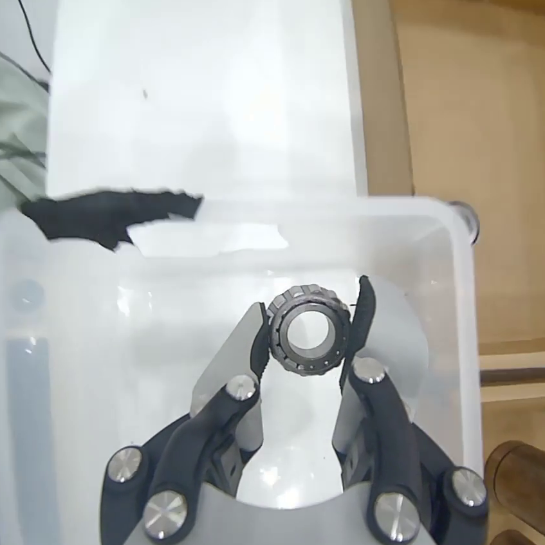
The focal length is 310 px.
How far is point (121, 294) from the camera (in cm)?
20.8
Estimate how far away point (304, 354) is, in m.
0.13
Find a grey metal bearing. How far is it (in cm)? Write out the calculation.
Pixel: (297, 301)
Edge pixels: (307, 285), (312, 374)
Apparent span = sqrt((312 - 307)**2 + (374 - 285)**2) = 89 px
Real span ~ 3.6 cm
Distance = focal length * real span / apparent span = 310 * 3.6 / 89 = 12.5 cm
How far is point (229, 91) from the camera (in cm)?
22.3
